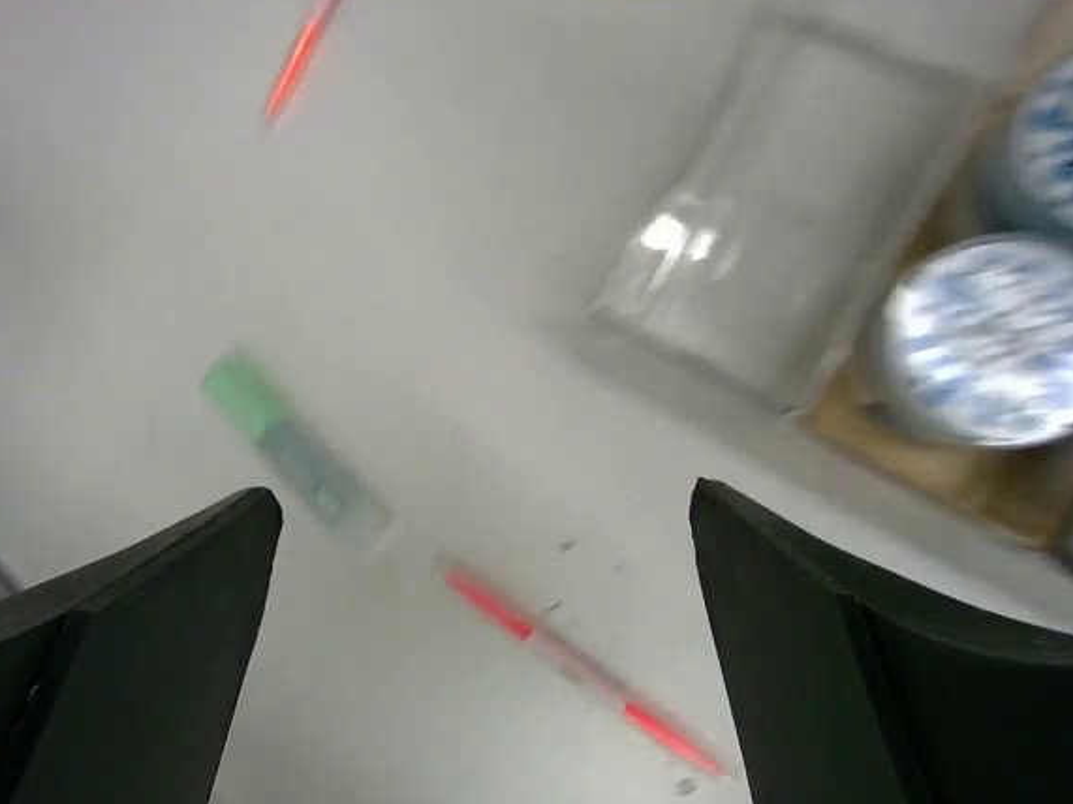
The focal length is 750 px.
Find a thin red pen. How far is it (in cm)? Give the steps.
Position in the image: (577, 667)
Edge pixels: (443, 568), (724, 773)
Apparent span = √((724 − 443)² + (773 − 568)²) = 348 px
Physical span ≈ 14.4 cm
Distance from the camera = focal length × physical span ÷ apparent span = 750 × 14.4 ÷ 348 = 31.0 cm
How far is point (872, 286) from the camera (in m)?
0.292
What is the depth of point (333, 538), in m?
0.349
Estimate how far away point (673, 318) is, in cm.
31.3
